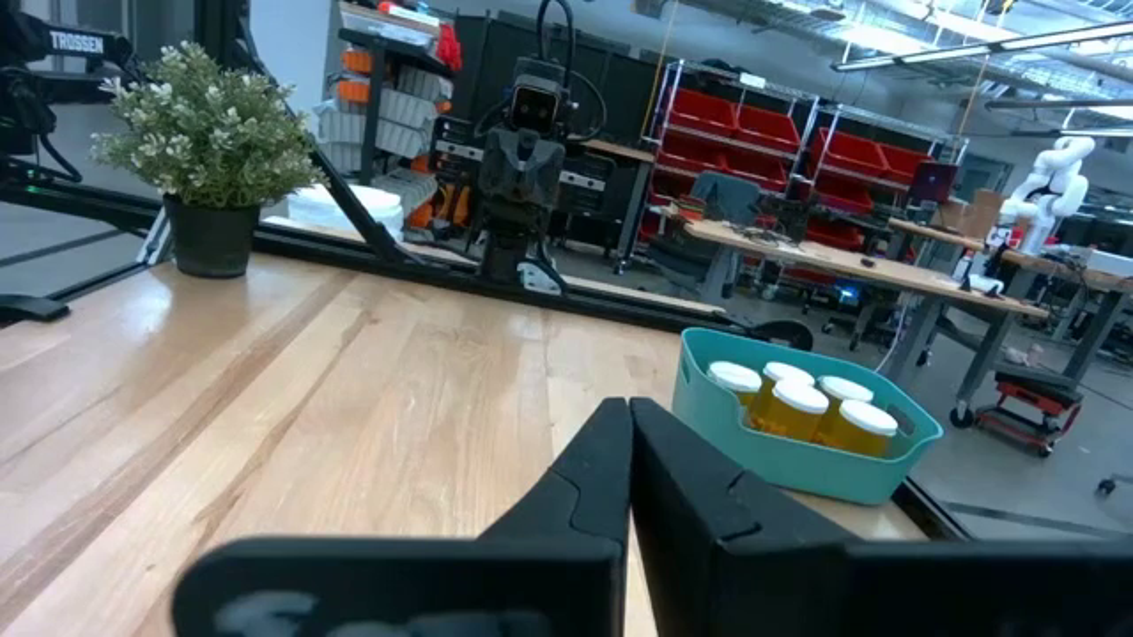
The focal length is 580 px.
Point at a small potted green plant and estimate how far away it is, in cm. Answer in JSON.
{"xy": [215, 142], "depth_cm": 50.7}
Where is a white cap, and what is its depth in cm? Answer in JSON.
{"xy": [859, 413], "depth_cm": 47.4}
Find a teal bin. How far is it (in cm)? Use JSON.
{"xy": [820, 469], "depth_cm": 44.4}
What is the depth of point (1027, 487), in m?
2.614
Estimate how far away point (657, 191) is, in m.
4.512
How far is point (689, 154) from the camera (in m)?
4.502
